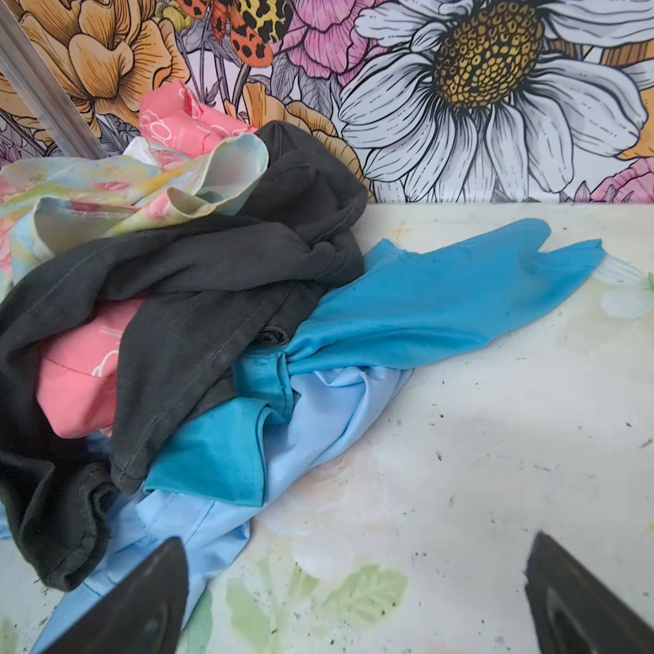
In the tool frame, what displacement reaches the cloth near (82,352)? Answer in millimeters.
181 mm left, 26 mm down, 156 mm forward

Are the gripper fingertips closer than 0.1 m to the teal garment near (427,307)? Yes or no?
no

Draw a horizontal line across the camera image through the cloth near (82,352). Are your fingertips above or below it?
below

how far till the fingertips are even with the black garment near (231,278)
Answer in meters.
0.195 m

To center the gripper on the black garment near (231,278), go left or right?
left

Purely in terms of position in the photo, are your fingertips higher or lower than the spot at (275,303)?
lower

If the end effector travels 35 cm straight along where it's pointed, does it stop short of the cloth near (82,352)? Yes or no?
no

